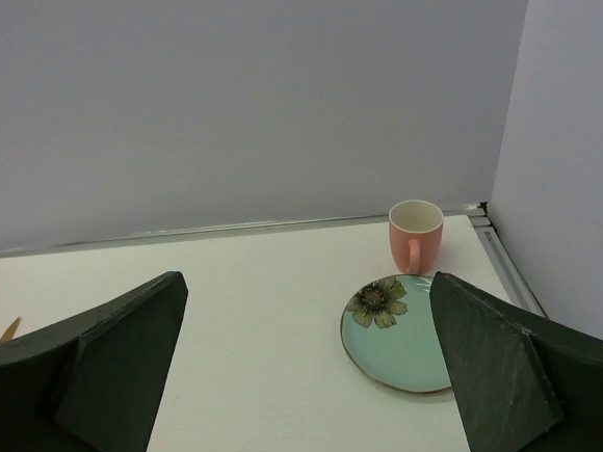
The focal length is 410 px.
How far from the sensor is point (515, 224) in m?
0.698

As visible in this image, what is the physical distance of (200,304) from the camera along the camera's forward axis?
67.1 cm

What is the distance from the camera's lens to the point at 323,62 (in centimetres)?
62.8

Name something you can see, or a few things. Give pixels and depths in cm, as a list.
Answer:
- plate (404, 334): 57.6 cm

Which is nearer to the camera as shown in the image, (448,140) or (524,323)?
(524,323)

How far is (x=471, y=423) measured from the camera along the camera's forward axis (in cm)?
11.1

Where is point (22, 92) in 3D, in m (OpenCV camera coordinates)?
(-0.450, -0.214, 0.655)

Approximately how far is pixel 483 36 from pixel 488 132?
0.545 ft

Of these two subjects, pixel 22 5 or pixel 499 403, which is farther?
pixel 22 5

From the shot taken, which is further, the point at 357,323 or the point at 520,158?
the point at 520,158

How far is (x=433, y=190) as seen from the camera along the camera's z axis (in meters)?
0.786

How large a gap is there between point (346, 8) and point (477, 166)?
14.61 inches

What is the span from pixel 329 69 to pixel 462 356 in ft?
1.932

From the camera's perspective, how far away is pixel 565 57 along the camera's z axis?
1.669 feet

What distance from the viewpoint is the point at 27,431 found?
0.069 m

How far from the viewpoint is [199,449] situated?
48.7 cm

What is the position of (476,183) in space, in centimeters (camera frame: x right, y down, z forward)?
(33.4, -8.1, 77.4)

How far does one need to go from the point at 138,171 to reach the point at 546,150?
2.206 ft
